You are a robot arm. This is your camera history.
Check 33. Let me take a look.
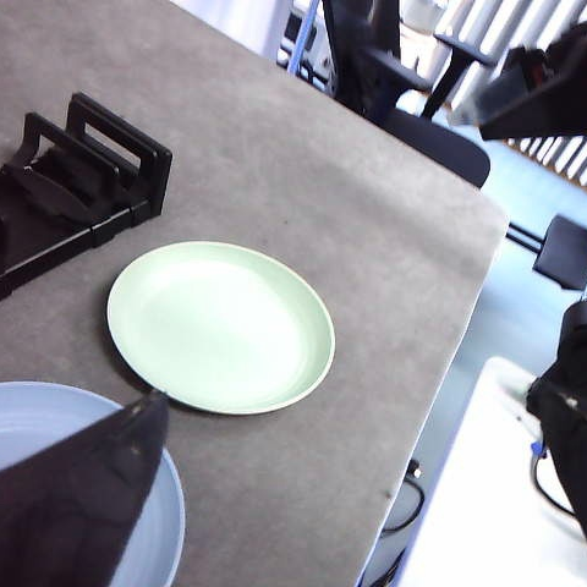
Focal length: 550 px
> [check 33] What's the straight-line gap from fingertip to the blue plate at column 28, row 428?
340 millimetres.
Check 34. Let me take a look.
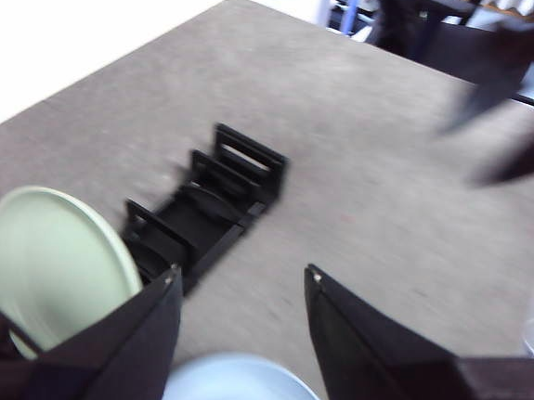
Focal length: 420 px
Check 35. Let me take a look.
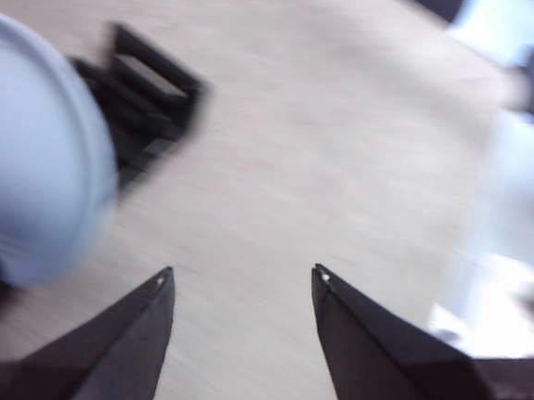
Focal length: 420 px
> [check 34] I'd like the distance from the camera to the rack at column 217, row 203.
558 millimetres.
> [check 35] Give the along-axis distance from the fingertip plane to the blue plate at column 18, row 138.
174 millimetres.
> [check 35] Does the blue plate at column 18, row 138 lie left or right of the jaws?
Left.
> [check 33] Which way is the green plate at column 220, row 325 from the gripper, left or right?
Left.
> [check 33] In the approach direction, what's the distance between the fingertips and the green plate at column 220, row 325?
358 millimetres.
